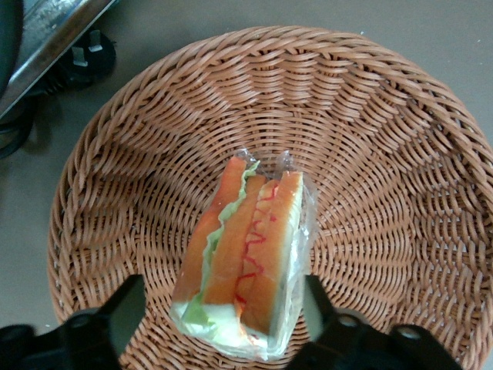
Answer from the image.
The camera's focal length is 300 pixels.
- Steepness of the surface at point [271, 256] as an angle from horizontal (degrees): 65°
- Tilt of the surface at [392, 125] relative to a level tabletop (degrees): 58°
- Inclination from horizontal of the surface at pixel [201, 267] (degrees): 67°
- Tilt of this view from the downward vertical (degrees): 7°
